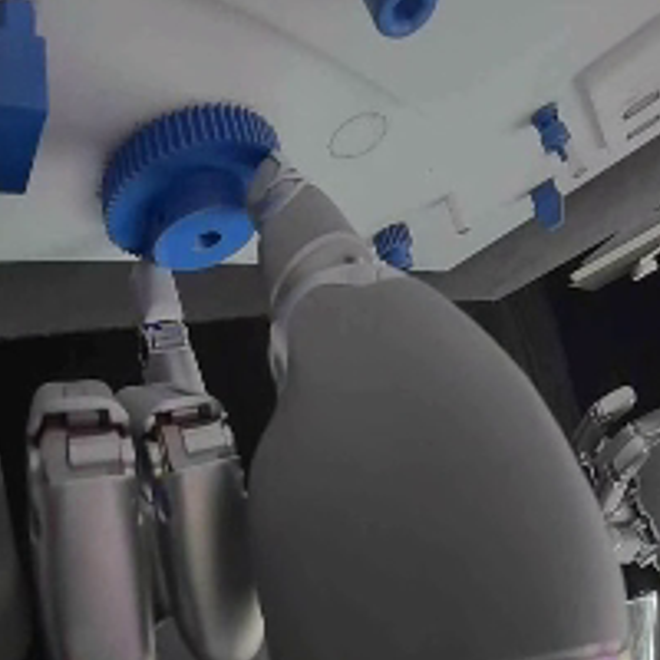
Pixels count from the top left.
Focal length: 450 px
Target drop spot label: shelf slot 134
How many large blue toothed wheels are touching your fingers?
There is one.
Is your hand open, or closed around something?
It is closed around a blue gear.
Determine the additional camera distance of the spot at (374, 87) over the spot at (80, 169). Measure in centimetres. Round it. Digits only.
2
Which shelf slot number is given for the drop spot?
Shelf slot 134
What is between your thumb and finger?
A large blue gear
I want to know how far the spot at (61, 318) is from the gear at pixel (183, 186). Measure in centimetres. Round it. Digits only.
12
